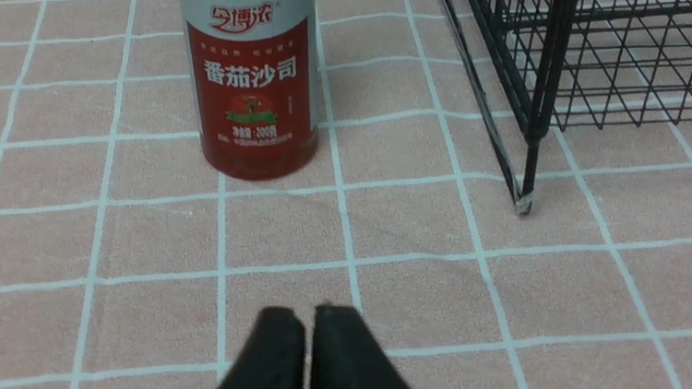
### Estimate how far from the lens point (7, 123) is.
0.364 metres

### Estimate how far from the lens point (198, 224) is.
0.322 metres

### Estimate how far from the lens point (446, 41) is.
0.415 metres

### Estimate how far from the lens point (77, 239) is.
0.315 metres

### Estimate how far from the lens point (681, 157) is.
0.355 metres

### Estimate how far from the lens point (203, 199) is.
0.332 metres

